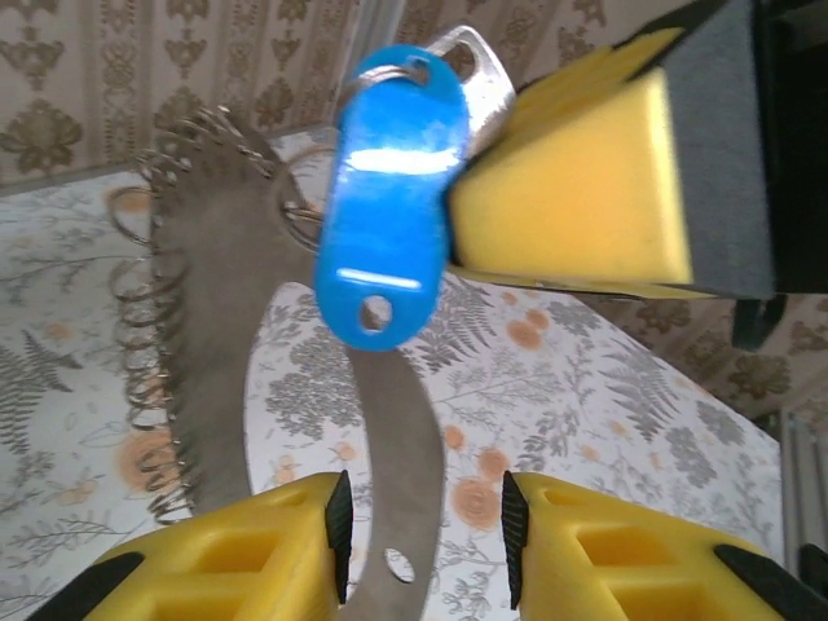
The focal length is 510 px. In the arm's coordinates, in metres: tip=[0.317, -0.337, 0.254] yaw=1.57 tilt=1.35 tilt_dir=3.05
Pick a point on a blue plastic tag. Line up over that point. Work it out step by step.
Blue plastic tag: at (404, 130)
Where the gripper would land: below the picture
Error right in the picture ≈ -0.024 m
Error up in the picture ≈ 0.028 m
Picture right, in the arm's axes = (cos(yaw), sin(yaw)) = (cos(1.57), sin(1.57)) = (0.001, 1.000)
Picture up, in the arm's axes = (-sin(yaw), cos(yaw)) = (-1.000, 0.001)
Move = error right × picture right + error up × picture up = -0.024 × (0.001, 1.000) + 0.028 × (-1.000, 0.001) = (-0.028, -0.024) m
Target = tip + move = (0.317, -0.337) + (-0.028, -0.024) = (0.289, -0.361) m
Distance to move = √((-0.028)² + (-0.024)²) = 0.037 m
Lined up to begin with (within 0.02 m)? 0.037 ≥ 0.02, so no
